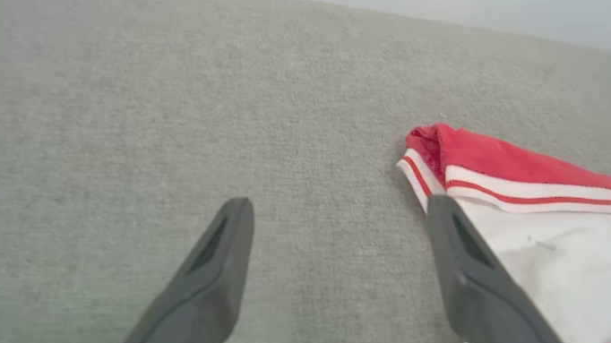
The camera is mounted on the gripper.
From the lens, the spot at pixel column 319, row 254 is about 186 millimeters away.
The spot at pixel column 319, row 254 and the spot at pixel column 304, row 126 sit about 79 millimeters from each other.
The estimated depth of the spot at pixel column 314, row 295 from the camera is 175 millimeters.
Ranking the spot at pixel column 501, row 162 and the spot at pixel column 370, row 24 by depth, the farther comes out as the spot at pixel column 370, row 24.
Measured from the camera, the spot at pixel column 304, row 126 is 237 millimeters away.
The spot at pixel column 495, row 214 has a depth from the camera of 191 millimeters.
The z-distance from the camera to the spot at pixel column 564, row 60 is 351 millimeters.
